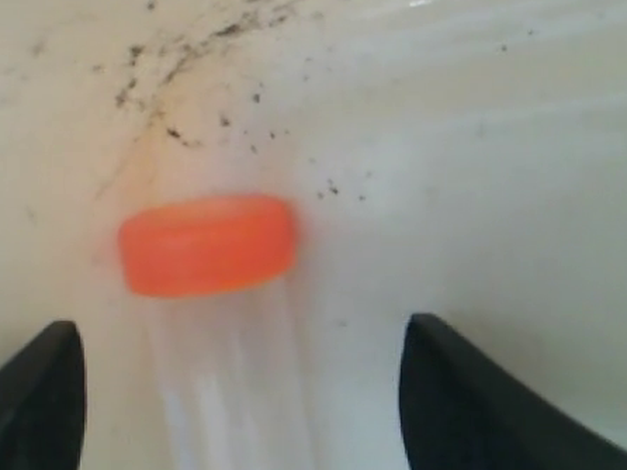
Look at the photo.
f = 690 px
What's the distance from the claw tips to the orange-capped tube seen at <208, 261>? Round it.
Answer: 2 centimetres.
